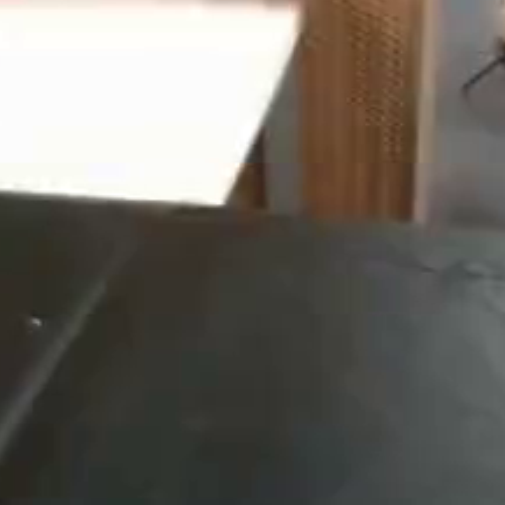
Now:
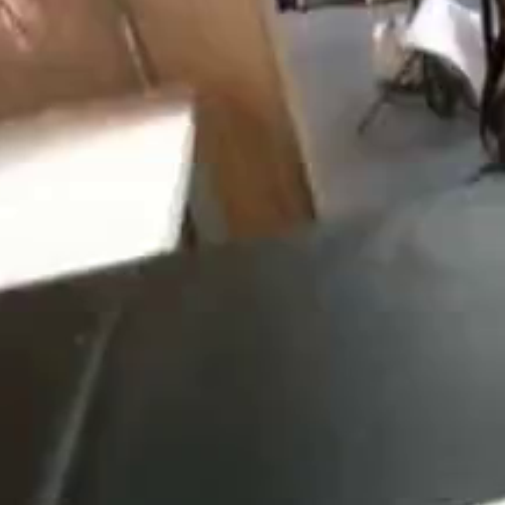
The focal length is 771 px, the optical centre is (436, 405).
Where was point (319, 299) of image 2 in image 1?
[422, 370]
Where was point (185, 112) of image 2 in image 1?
[290, 12]
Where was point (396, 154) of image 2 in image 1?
[497, 124]
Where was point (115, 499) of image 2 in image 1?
out of view
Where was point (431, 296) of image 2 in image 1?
out of view
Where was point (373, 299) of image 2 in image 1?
out of view
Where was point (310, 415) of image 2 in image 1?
out of view
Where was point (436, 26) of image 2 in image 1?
out of view
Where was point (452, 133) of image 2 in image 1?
out of view
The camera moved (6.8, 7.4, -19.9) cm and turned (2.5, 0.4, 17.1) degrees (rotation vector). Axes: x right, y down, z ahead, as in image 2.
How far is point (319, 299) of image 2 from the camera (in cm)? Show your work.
Same point in image 1: (422, 370)
Lens distortion: small
With the camera's turn undone = (422, 370) rotated by (-2.5, -0.4, -17.1) degrees = (412, 410)
Disparity in y = 410 − 299 = 111 px
Pixels from centre = 410 − 405 = 5 px
Depth = (focal length × move down − pixels from centre × move ahead) / disparity = (771 × 7.4 − 5 × (-19.9)) / 111 = (5705.4 − (-99.5)) / 111 = 5804.9 / 111 = 52.3 cm
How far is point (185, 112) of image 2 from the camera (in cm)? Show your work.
Same point in image 1: (290, 12)
Lens distortion: small
With the camera's turn undone = (290, 12) rotated by (-2.5, -0.4, -17.1) degrees = (185, 112)
Disparity in x = 185 − 185 = 0 px, too small to triangulate
Depth ≈ 97.5 cm
